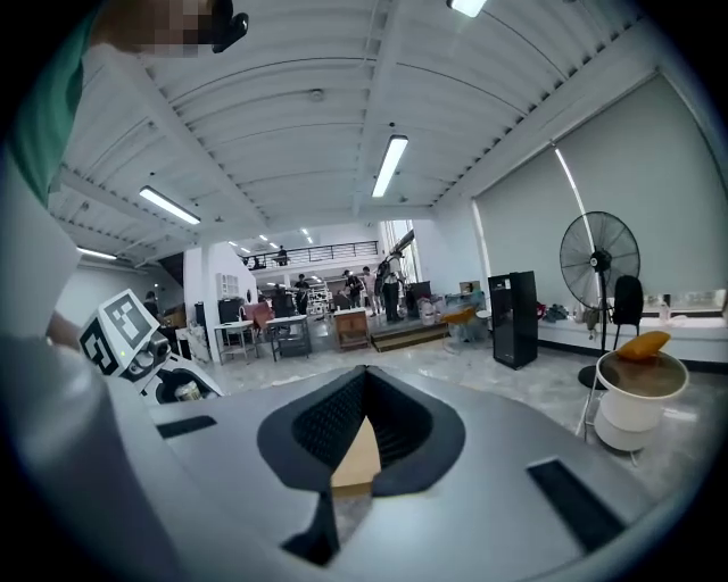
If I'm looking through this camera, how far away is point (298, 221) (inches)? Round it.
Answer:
141 inches
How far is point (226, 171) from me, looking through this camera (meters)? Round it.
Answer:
1.75 meters
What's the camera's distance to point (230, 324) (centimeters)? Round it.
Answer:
309 centimeters
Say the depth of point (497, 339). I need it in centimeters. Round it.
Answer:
177 centimeters
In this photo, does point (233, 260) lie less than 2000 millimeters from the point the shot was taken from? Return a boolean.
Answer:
false
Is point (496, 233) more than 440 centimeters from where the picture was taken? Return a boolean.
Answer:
false
